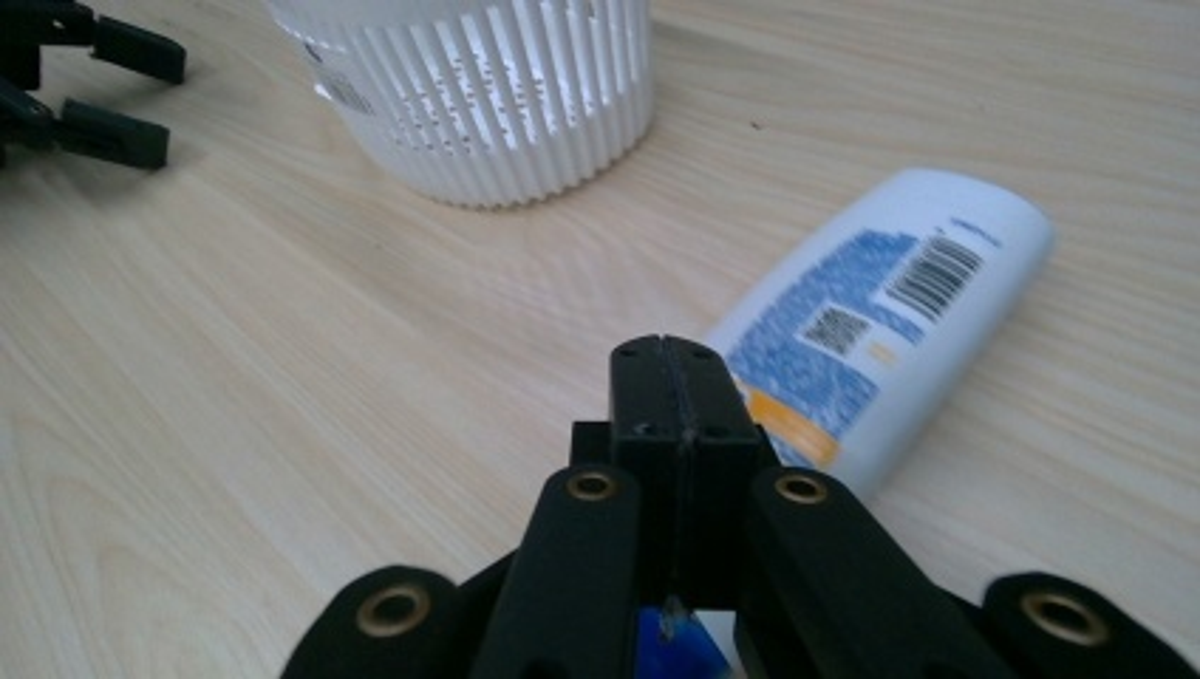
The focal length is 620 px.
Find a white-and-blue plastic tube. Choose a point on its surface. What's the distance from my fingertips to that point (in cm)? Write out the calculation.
Where the fingertips would meet: pixel (647, 375), depth ≈ 11.2 cm
White-and-blue plastic tube: pixel (881, 318), depth ≈ 15.6 cm
Ahead = object depth - fingertip depth = 15.6 - 11.2 = 4.4 cm
Right of the fingertips ≈ 6.3 cm
Down from the fingertips ≈ -1.2 cm
Straight-line distance = sqrt(ahead^2 + right^2 + down^2) = sqrt(4.4^2 + 6.3^2 + (-1.2)^2) = 7.8 cm
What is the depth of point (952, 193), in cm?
17.5
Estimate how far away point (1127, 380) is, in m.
0.17
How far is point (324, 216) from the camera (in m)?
0.27
